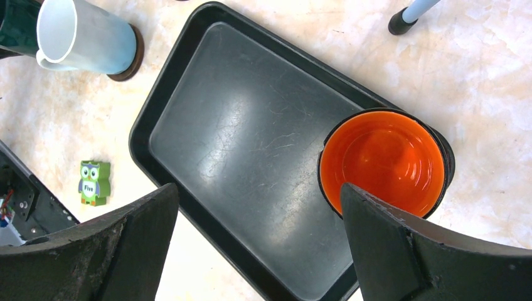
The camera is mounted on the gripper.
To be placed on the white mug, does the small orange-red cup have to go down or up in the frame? Up.
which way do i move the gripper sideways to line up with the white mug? Left.
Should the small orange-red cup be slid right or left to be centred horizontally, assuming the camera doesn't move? Left.
